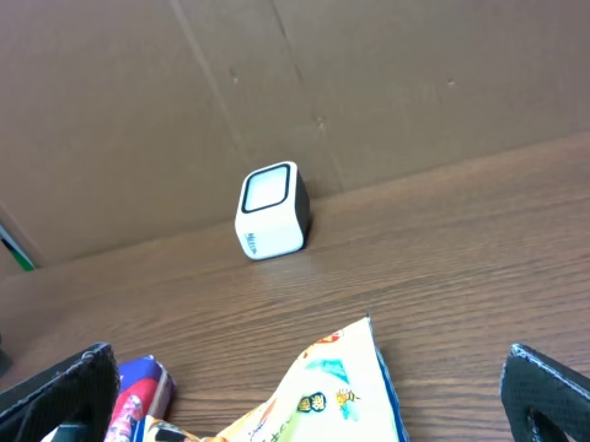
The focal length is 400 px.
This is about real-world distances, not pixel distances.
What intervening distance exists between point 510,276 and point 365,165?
32.3 centimetres

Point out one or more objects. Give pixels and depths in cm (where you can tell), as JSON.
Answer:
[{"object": "cardboard wall", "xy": [409, 86], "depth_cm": 55.0}, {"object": "scanner", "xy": [272, 211], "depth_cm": 52.8}, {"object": "bag", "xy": [336, 387]}]

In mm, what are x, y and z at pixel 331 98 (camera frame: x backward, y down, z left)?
(-589, -181, -54)

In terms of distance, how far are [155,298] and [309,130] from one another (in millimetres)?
341

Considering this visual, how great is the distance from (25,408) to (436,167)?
0.600 meters

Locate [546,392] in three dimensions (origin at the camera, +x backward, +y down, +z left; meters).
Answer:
(-0.076, 0.033, -0.049)

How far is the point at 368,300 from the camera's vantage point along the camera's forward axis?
0.395 metres

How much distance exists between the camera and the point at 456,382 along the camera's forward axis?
0.278m

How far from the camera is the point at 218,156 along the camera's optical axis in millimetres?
693

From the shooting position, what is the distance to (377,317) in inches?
14.51

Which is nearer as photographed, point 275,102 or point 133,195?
point 275,102

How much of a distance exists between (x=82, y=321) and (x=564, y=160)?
70.6cm

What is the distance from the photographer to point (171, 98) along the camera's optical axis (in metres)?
0.661

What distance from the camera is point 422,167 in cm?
60.4

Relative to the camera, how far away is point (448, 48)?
0.513 metres

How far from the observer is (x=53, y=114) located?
744 millimetres

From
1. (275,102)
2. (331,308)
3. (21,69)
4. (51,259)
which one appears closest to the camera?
(331,308)

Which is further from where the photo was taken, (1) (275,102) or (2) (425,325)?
(1) (275,102)
